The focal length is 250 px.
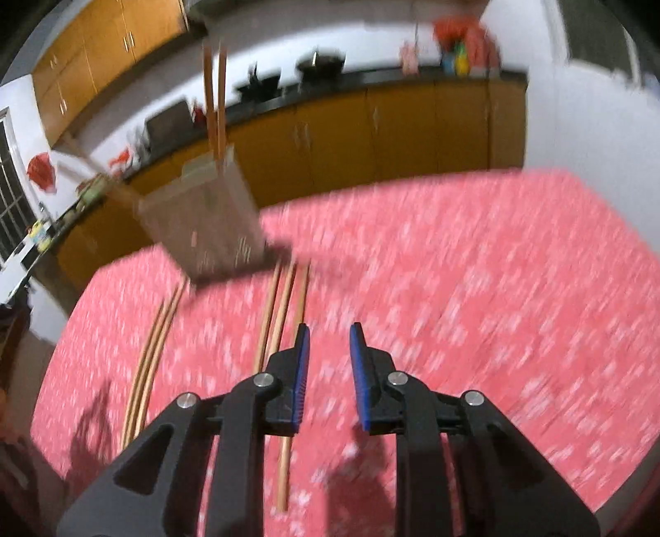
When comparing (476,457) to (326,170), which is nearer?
(476,457)

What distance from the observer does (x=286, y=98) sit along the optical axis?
1.109 meters

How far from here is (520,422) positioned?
12.1 cm

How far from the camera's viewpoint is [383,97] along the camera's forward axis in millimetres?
1099

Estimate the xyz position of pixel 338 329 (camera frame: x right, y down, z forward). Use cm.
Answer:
(0.9, 5.5, 22.8)

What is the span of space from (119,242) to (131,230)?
0.157 meters

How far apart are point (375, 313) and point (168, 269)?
0.357 m

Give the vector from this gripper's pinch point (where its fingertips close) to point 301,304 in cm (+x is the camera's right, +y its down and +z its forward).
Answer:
(-2.9, -0.1, 13.1)

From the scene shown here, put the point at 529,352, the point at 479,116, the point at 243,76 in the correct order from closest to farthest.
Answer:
the point at 529,352, the point at 479,116, the point at 243,76

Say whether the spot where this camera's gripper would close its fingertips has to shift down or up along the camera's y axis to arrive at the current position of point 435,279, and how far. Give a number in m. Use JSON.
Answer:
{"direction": "up", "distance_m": 0.027}

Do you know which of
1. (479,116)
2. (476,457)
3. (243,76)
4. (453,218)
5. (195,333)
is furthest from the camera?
(243,76)

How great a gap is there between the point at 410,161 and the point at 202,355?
148.5 centimetres

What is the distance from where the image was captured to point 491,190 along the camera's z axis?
34.7 cm

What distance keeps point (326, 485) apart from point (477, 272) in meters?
0.240

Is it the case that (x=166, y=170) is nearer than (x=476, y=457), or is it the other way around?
(x=476, y=457)

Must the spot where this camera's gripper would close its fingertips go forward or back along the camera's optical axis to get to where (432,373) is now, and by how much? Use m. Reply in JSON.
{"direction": "forward", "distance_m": 0.046}

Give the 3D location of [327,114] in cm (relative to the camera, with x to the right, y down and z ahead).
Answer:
(-0.7, -80.9, 114.8)

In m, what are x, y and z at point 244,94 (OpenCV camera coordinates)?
(-0.507, -1.043, 1.193)

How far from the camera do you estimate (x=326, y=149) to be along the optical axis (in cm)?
128.1

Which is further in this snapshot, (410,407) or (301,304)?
(301,304)

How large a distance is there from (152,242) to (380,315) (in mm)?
1870

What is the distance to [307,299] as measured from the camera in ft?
0.865

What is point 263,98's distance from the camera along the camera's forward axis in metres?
1.222

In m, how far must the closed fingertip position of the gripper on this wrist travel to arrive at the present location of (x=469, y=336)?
0.134

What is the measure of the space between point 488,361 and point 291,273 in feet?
0.750

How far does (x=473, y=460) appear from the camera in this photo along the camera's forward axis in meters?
0.046

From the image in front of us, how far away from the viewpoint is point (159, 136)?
1.447 m
